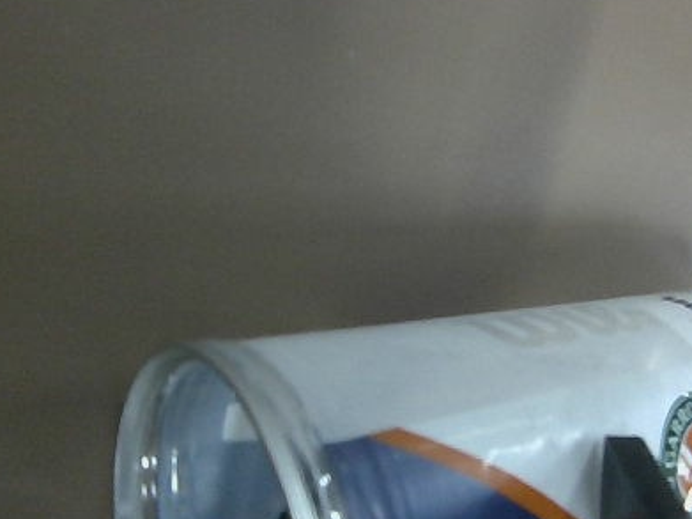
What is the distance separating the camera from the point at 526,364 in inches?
6.06

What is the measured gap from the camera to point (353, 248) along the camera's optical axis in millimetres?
190

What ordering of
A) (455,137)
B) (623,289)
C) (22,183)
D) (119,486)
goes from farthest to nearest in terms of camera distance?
(623,289)
(455,137)
(119,486)
(22,183)

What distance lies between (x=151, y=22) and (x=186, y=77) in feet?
0.038

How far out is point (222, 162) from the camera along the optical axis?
0.166 meters

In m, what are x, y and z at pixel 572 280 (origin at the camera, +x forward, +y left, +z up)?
(0.236, -0.066, -0.006)

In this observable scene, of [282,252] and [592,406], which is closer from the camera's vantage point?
[592,406]

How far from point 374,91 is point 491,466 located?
86mm

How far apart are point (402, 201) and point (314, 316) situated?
34mm

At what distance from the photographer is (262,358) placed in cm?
13.7

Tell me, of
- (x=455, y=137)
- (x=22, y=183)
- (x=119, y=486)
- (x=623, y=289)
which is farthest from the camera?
(x=623, y=289)

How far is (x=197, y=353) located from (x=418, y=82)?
8.1 centimetres

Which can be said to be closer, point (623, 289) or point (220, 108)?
point (220, 108)

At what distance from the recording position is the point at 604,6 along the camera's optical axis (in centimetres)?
20.9

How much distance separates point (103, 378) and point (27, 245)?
3.1 cm

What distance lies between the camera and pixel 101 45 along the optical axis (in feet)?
0.484

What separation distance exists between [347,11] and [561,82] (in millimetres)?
67

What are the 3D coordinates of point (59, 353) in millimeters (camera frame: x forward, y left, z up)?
(161, 54, -18)

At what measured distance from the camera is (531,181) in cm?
21.4

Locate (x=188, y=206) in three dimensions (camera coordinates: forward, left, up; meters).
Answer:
(0.166, 0.031, 0.010)

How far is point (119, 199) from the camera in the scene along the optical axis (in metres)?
0.158

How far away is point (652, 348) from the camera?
0.173 metres

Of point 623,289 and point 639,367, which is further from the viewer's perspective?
point 623,289
